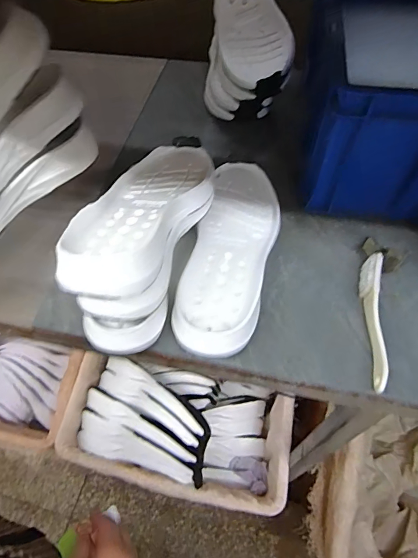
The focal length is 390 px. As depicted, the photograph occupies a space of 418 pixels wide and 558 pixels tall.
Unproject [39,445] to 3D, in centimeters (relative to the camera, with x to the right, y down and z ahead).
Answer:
(-35.0, 34.5, 75.7)

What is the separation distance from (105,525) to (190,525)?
0.847m

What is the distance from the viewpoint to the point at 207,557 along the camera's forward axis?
3.513 feet

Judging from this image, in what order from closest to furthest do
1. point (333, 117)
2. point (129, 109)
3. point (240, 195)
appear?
1. point (333, 117)
2. point (240, 195)
3. point (129, 109)

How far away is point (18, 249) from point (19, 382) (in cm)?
62.4

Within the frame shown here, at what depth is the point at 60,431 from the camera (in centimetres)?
76.0

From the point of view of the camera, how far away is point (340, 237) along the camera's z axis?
0.512m

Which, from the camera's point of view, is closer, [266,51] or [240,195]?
[240,195]

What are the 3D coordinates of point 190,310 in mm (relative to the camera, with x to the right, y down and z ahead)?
(-20, 34, 410)

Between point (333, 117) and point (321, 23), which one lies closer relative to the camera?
point (333, 117)

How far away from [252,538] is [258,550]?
33 millimetres

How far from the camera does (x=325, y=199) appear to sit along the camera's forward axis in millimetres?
519

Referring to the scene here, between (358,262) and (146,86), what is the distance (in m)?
0.518

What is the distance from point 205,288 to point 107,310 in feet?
0.406

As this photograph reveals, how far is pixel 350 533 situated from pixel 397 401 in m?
0.453

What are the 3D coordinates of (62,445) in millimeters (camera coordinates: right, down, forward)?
(-300, 339, 750)

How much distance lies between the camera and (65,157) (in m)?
0.435

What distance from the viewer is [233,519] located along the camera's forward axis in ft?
3.674

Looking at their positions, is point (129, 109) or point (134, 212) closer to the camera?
point (134, 212)

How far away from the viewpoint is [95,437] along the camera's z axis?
77.0 centimetres

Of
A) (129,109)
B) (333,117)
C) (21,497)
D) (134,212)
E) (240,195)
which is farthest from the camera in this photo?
(21,497)

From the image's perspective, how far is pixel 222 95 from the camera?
2.106ft

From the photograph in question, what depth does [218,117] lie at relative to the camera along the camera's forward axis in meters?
0.651
